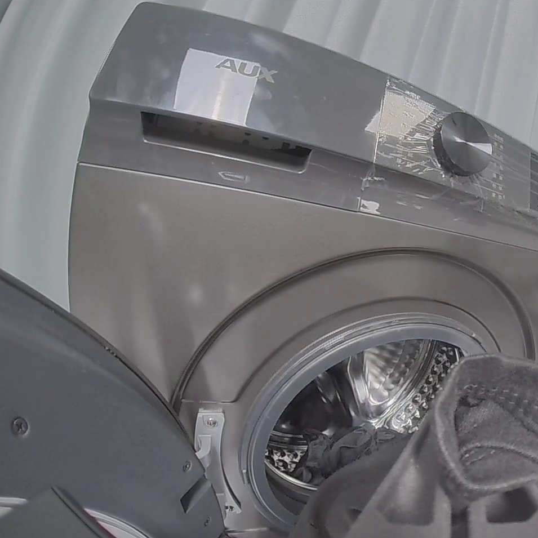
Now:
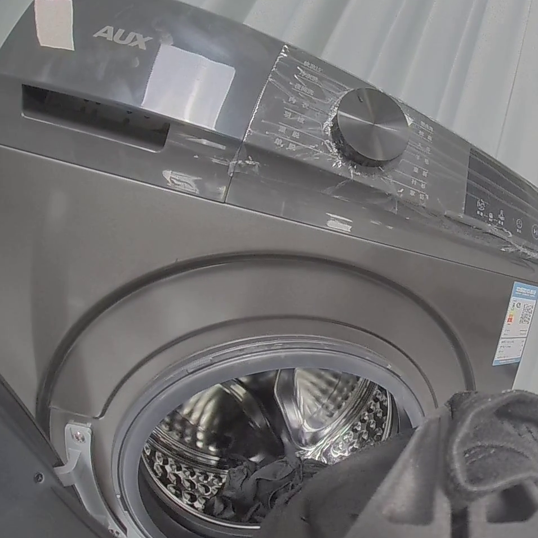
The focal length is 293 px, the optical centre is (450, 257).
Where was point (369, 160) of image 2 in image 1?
[464, 171]
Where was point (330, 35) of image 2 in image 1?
[367, 36]
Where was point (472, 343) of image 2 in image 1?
[533, 314]
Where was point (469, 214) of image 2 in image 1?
[533, 208]
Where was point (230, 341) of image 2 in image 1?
[357, 322]
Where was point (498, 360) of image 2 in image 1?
out of view
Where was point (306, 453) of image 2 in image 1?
[372, 424]
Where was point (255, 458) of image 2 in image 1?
[327, 432]
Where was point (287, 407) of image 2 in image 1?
[356, 383]
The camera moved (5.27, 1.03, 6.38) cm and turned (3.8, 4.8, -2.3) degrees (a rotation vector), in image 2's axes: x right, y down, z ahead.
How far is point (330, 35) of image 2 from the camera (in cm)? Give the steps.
In image 1: (367, 36)
Lens distortion: too large to triangulate
Depth: about 62.1 cm
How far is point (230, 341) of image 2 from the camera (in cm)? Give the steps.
In image 1: (357, 322)
Lens distortion: too large to triangulate
Depth: about 17.8 cm
